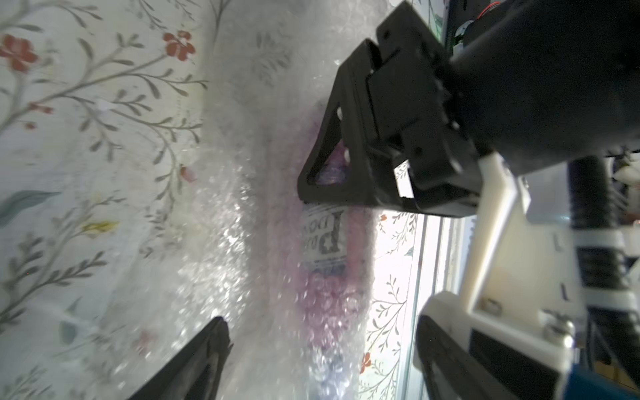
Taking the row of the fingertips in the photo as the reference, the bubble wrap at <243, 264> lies above it.
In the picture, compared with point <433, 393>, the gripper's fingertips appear higher.
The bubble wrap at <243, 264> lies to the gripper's left.
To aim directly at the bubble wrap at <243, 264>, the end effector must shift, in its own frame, down.
